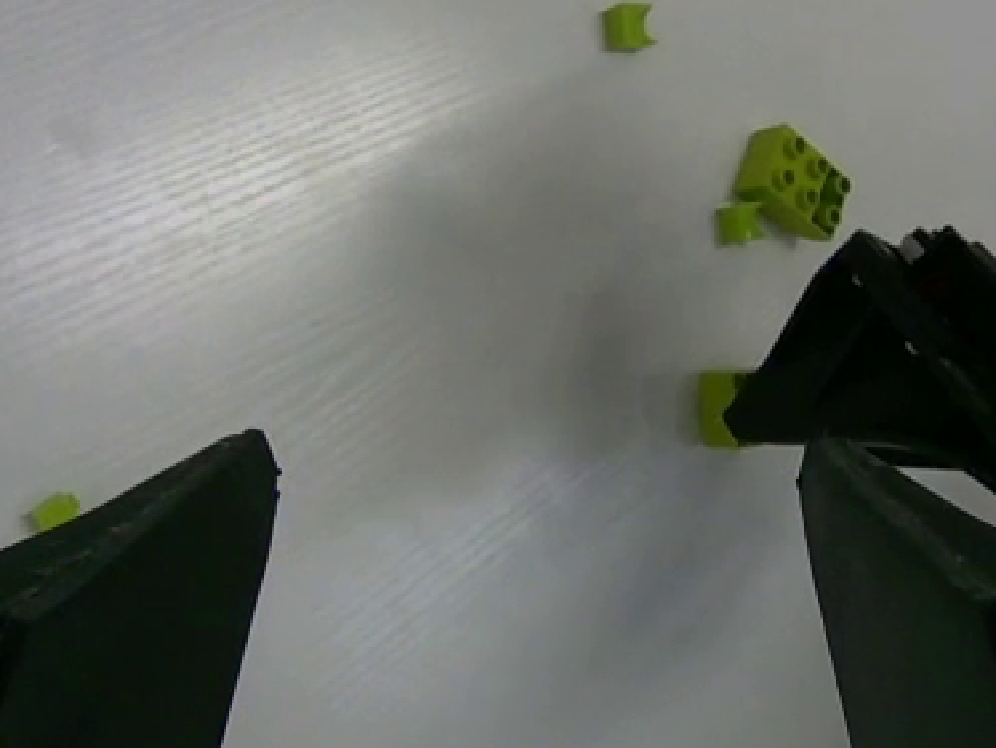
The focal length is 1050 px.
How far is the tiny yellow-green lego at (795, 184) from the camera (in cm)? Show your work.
Physical span ≈ 5.2 cm
Edges: (746, 149), (839, 216)
Span in the image = √((839 − 746)² + (216 − 149)²) = 115 px
Distance from the camera = focal length × physical span ÷ span in the image = 1050 × 5.2 ÷ 115 = 47.5 cm
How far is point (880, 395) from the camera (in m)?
0.314
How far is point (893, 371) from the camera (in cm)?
31.3
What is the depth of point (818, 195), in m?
0.455
